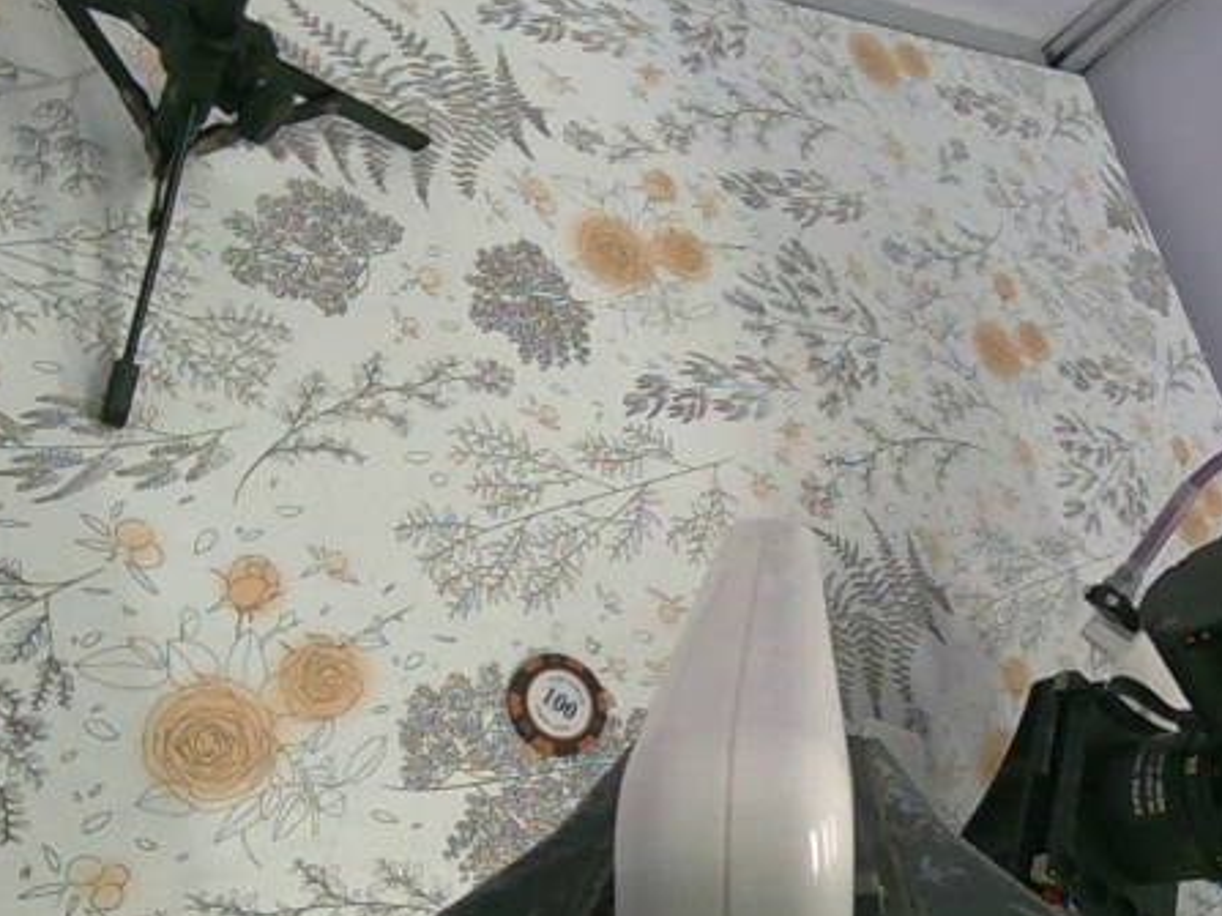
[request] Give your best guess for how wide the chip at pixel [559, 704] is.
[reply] 4.0 cm
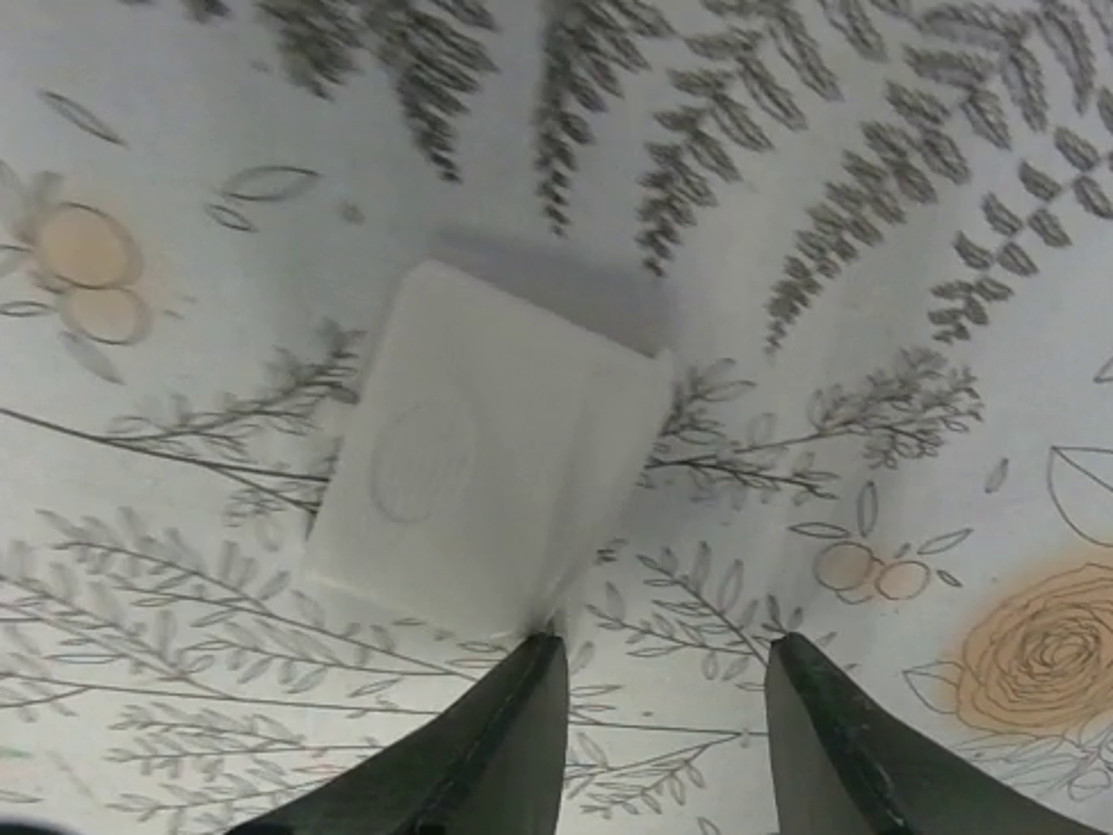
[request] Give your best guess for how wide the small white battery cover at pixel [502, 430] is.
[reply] 3.6 cm
